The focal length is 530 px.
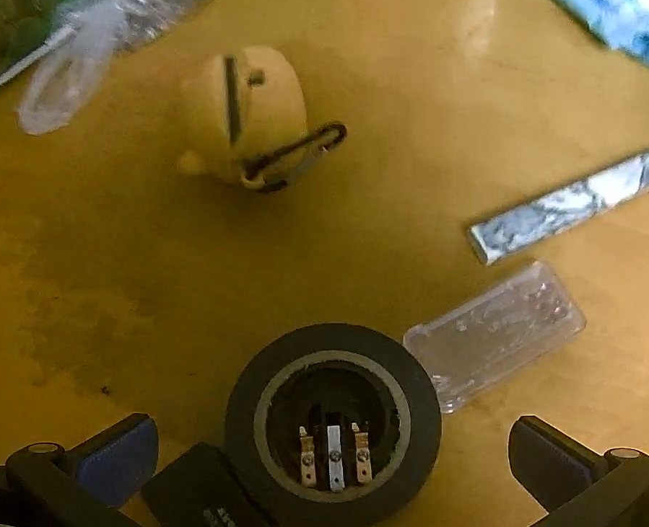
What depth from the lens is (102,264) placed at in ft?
0.760

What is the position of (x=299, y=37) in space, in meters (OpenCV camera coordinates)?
(-0.014, -0.128, 0.288)

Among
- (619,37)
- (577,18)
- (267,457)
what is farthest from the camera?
(577,18)

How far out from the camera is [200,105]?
22.0 centimetres

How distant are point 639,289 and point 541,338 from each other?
0.180 feet

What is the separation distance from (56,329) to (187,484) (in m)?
0.100

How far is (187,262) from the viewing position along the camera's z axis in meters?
0.228

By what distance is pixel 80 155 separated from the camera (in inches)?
10.39

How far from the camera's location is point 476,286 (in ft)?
0.690

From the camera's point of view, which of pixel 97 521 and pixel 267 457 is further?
pixel 267 457

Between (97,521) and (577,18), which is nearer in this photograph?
(97,521)

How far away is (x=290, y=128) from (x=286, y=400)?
10.7cm

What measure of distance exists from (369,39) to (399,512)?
238 millimetres

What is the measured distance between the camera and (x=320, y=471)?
16.5 cm

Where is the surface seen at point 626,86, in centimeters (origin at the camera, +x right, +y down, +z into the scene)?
(16.5, -10.0, 25.4)

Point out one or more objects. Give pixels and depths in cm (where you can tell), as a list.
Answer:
- wooden table [126, 258]: 23.2 cm
- black tape roll [333, 429]: 17.1 cm
- black rectangular adapter [216, 514]: 16.4 cm
- clear plastic case [494, 332]

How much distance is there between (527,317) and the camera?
0.197m

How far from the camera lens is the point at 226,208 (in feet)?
0.780
